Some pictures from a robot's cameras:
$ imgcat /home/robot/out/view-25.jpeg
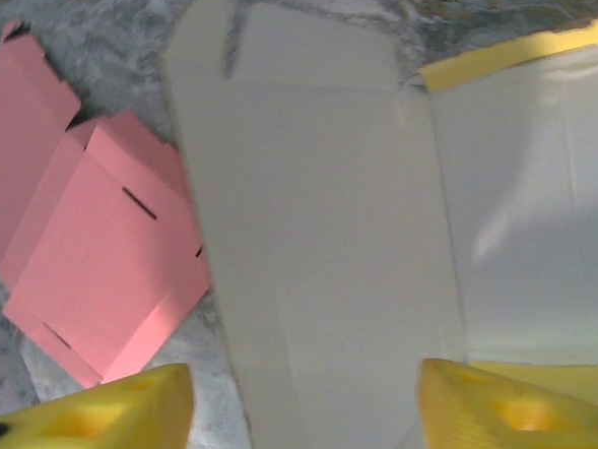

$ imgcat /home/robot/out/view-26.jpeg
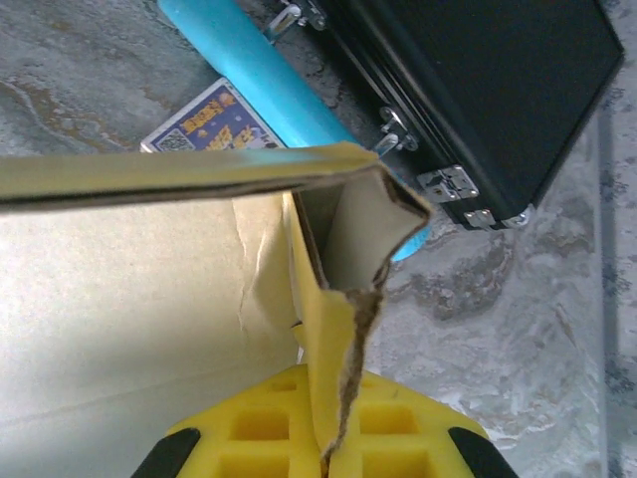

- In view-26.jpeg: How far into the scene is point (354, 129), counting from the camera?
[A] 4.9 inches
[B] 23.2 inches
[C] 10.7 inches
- [C]
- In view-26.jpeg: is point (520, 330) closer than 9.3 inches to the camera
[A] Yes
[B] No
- [B]
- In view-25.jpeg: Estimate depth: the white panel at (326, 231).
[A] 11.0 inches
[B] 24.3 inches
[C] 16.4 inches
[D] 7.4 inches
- [D]
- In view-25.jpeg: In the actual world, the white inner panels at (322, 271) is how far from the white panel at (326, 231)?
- 0.8 inches.
